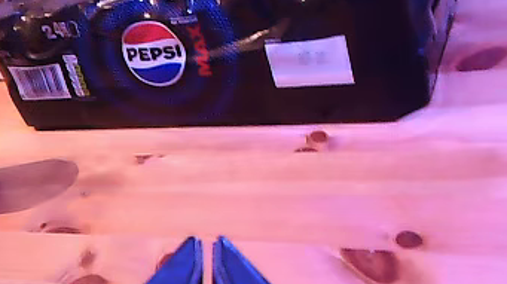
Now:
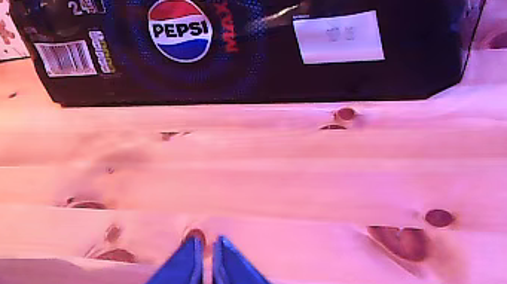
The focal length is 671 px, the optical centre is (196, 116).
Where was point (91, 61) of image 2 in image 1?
[65, 85]
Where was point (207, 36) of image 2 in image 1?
[180, 60]
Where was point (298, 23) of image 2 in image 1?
[269, 47]
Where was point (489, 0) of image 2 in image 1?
[455, 24]
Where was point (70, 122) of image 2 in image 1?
[44, 146]
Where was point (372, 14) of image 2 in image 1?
[341, 38]
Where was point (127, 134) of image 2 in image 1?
[101, 158]
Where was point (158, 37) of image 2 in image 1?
[132, 61]
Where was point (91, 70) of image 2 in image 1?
[65, 94]
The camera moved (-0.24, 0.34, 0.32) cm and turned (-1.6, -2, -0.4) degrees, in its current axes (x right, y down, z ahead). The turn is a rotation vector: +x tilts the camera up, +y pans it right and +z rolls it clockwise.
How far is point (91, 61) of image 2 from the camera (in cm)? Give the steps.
In image 1: (65, 85)
Lens distortion: small
With the camera's turn undone = (65, 85) rotated by (1.6, 2, 0.4) degrees = (89, 66)
Parallax in y = 66 − 61 = 5 px, too small to triangulate
Depth by eye ≈ 60.7 cm
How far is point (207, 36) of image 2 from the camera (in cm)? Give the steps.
In image 1: (180, 60)
Lens distortion: small
With the camera's turn undone = (180, 60) rotated by (1.6, 2, 0.4) degrees = (204, 41)
Parallax in y = 41 − 36 = 5 px, too small to triangulate
Depth by eye ≈ 53.3 cm
